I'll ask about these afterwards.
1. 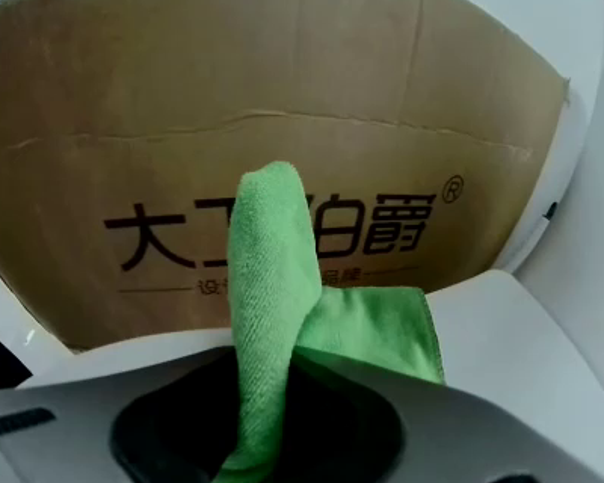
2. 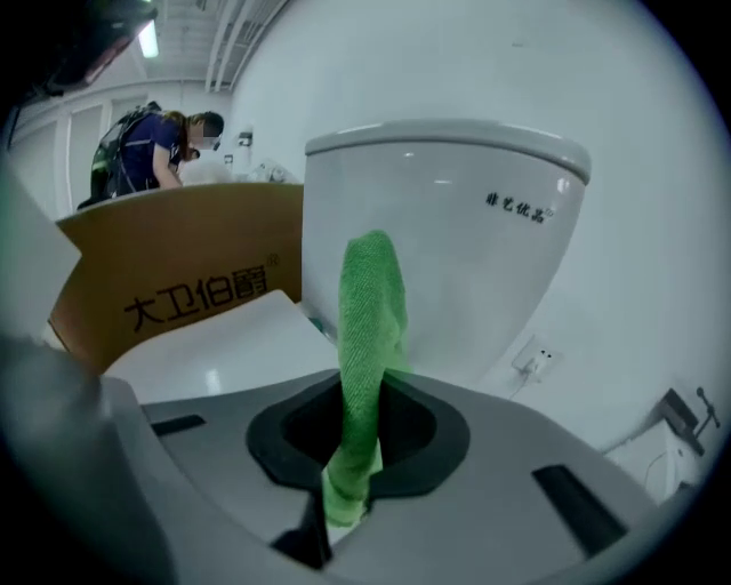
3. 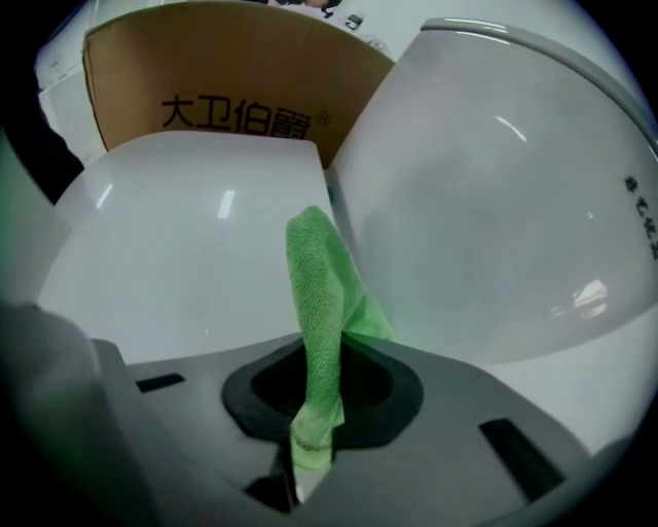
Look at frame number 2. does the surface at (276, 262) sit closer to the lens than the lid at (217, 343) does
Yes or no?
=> No
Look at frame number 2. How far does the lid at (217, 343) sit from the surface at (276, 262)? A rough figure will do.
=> ~9 inches
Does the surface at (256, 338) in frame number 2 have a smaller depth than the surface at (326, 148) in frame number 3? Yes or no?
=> Yes
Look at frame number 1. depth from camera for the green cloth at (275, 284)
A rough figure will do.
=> ~4 inches
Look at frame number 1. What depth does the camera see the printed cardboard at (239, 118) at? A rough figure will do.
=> ~6 inches
